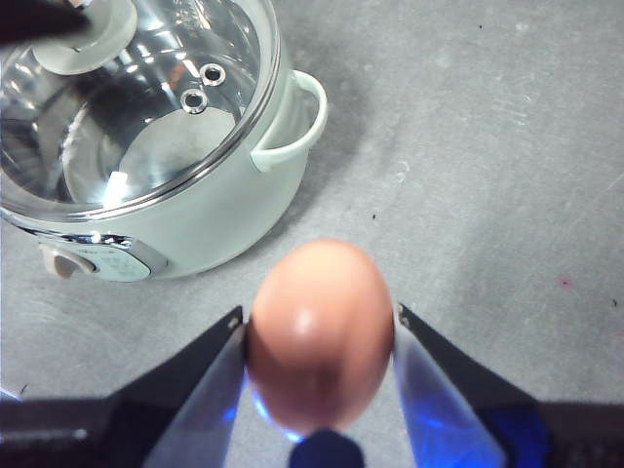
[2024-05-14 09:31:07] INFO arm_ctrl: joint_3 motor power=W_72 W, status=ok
nearer the camera? the pot at (x=196, y=229) or the spot at pixel (x=304, y=19)
=> pot at (x=196, y=229)
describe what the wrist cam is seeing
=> A gripper holds a brown-orange egg over a grey speckled surface, with a pale electric cooking pot with a clear lid at the upper left.
Relative to the camera, is the spot at pixel (x=209, y=47) farther off than the brown-orange egg at (x=321, y=332)? Return a boolean.
=> True
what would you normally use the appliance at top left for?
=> cooking food
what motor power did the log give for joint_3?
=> W_72 W
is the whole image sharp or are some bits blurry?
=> The gripper and the thing it's holding are blurry, while the surface behind is fairly sharp.
I want to know how far the spot at pixel (x=86, y=254) is from the camera. I need it in meters. Number only.
=> 0.306
Which is at a greater distance from the camera, the spot at pixel (x=265, y=95) or the lid at (x=137, y=128)?
=> lid at (x=137, y=128)
